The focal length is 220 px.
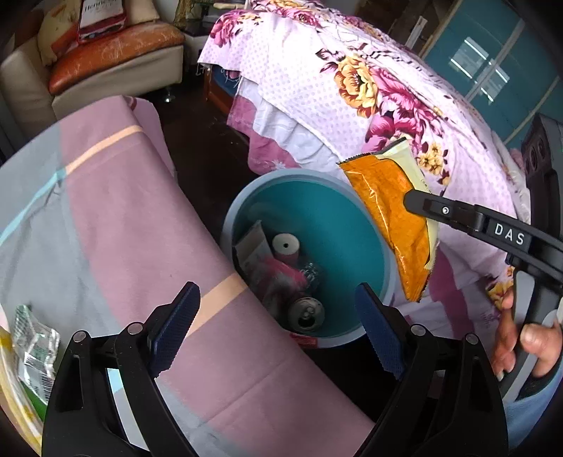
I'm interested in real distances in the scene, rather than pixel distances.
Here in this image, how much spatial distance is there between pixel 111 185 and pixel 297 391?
0.24 m

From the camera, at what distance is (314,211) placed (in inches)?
14.25

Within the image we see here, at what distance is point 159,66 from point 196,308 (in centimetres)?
104.4

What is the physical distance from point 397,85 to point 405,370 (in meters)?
0.40

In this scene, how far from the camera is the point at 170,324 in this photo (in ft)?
0.25

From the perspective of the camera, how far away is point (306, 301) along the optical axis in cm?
30.1

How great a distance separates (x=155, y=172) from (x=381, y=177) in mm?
196

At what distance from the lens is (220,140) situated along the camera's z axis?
0.88 meters

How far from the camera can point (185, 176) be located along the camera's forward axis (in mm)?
787

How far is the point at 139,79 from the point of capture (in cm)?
63.1

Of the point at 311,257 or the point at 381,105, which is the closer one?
the point at 381,105

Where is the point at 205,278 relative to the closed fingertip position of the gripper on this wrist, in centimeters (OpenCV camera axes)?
(-5.2, 0.2, 2.0)

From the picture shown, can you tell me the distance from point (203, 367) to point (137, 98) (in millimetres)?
404

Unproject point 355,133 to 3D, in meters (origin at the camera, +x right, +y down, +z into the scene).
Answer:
(0.136, -0.164, 0.326)

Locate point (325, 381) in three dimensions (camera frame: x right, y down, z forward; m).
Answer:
(0.040, 0.124, 0.140)

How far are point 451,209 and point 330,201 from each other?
0.23 m

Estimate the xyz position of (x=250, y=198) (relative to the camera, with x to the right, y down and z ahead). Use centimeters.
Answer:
(-3.1, -3.8, 26.6)

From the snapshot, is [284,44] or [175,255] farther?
[284,44]

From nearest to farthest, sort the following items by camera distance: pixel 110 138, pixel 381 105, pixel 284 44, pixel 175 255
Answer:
pixel 175 255 → pixel 110 138 → pixel 381 105 → pixel 284 44

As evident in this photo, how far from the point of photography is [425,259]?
0.15 meters

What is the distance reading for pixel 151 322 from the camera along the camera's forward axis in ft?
0.24

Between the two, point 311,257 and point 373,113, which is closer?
point 373,113

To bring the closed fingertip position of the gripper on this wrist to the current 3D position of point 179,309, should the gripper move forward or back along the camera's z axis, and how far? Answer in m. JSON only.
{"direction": "back", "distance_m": 0.044}

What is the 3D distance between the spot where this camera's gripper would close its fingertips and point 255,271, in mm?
209

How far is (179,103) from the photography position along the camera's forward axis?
3.080ft

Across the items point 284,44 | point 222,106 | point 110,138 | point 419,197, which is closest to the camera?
point 419,197

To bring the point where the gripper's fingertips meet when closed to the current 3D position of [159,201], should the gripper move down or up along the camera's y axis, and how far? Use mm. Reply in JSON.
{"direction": "up", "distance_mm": 58}
